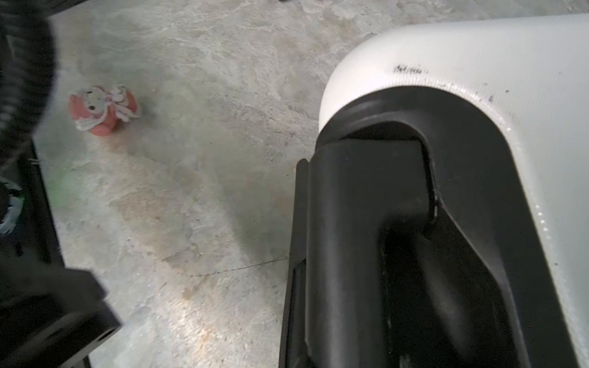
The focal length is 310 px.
Input: Is the point at (167, 339) more in the foreground than the point at (536, 263)? Yes or no?
Output: No.
Input: Which is the closer of the two, the point at (86, 254) or the point at (498, 310)?
Output: The point at (498, 310).
Input: How far is the point at (516, 269) from where the picture was taken in cm?
Output: Roughly 7.5 cm.
Input: Between the point at (86, 254) and the point at (516, 269), what's the distance in cm?
Output: Roughly 38.6 cm.
